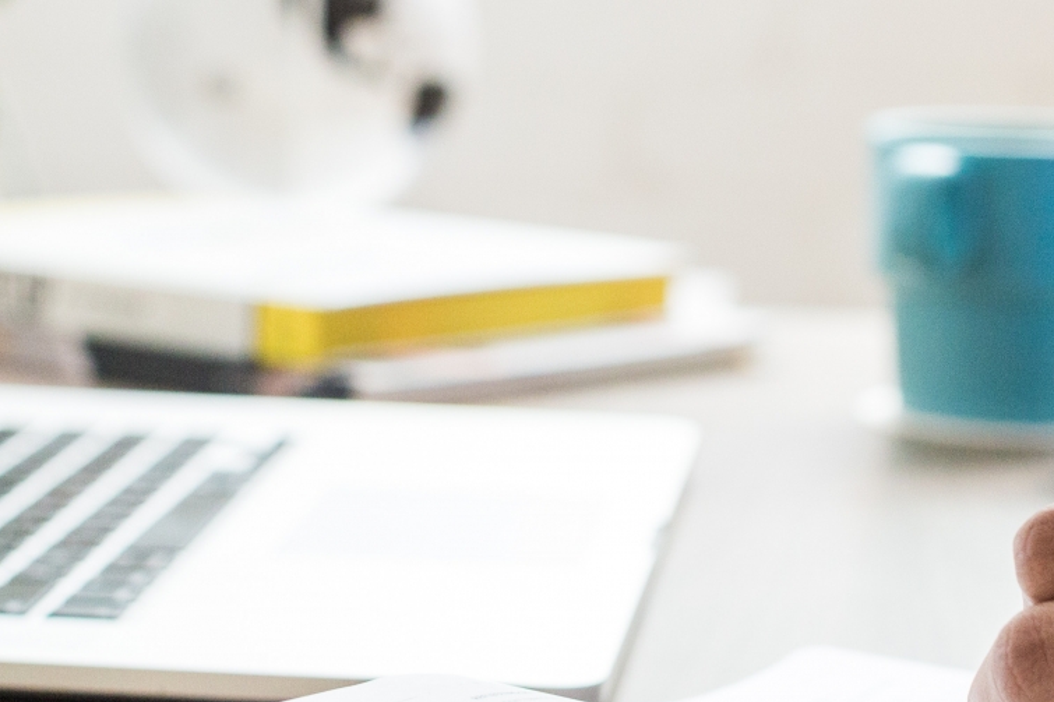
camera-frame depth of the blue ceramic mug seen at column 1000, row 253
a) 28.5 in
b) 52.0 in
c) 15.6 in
a
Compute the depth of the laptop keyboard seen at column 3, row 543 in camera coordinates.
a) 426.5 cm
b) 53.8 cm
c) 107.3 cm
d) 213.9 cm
b
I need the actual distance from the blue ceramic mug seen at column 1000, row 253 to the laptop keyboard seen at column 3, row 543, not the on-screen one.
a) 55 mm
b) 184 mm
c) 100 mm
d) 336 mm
d
